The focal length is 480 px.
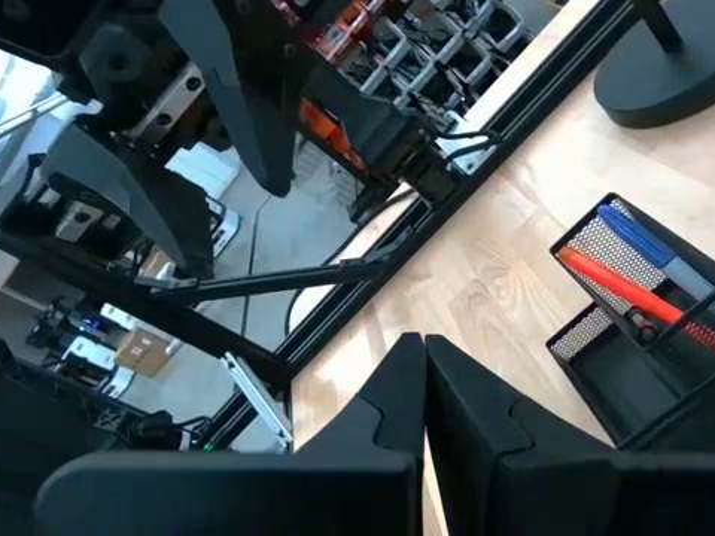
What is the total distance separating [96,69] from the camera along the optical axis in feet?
0.60

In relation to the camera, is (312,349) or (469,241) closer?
(469,241)

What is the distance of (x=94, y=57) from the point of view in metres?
0.18

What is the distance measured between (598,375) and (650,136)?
0.772 ft

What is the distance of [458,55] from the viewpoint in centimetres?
207.2

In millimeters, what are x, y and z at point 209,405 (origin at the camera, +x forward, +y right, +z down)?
(3273, -999, 932)

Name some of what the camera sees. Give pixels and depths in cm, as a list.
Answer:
- orange marker [647, 302]: 28.0 cm

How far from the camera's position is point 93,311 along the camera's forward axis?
4958 mm

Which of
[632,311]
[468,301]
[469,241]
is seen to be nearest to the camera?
[632,311]

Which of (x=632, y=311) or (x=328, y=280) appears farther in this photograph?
(x=328, y=280)

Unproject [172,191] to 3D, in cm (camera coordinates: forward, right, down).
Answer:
(18.8, -7.2, -3.0)

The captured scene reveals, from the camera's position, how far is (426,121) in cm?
58.7

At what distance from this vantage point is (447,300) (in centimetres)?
53.7

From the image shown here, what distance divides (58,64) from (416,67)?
6.831ft

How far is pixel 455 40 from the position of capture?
2014mm

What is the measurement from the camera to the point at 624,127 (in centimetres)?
46.4

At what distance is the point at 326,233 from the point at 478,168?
2.71 metres

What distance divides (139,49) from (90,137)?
38mm
